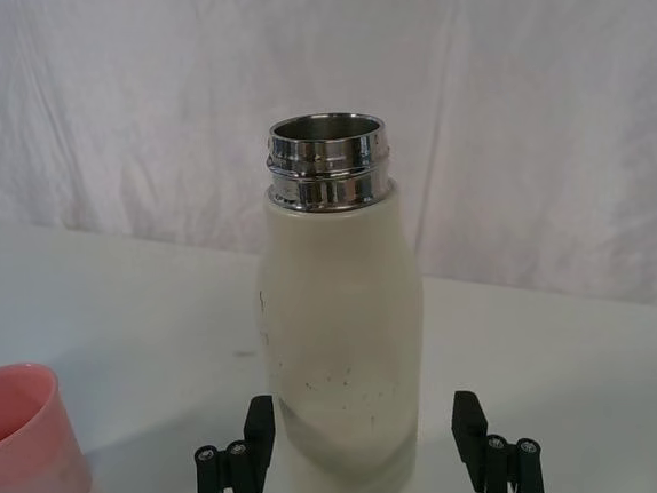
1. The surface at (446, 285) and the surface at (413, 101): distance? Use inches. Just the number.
7.5
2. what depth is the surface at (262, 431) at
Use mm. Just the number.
157
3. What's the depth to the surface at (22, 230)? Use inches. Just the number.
26.5
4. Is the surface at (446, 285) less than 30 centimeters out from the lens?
No
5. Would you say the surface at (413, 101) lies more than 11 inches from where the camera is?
Yes
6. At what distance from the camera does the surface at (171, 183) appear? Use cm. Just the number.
62.9
